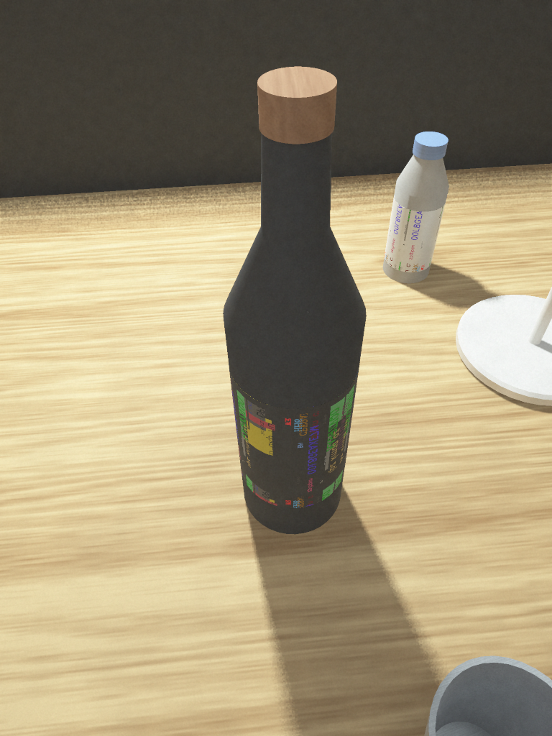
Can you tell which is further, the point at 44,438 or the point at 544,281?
the point at 544,281

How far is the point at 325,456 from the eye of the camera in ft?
1.104

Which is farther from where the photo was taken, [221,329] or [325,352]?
[221,329]

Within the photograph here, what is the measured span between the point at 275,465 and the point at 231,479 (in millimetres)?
108

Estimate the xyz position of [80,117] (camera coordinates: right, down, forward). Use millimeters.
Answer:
(-235, -302, 661)

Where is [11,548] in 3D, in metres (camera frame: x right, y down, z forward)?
(-0.193, 0.131, 0.400)

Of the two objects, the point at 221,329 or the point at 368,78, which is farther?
the point at 368,78

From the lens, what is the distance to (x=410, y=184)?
0.519 m

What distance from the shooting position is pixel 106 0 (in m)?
0.576

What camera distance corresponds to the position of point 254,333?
26.6 cm

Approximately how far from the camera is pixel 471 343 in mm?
513

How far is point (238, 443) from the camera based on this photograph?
0.362m

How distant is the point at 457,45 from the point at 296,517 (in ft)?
1.906

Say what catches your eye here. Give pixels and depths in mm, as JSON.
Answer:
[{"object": "bottle", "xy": [294, 316], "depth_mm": 256}]

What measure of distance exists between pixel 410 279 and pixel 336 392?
1.104 ft

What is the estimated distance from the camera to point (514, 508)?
1.360 ft

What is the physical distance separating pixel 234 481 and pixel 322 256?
23.9 centimetres

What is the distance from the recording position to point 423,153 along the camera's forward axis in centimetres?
50.0
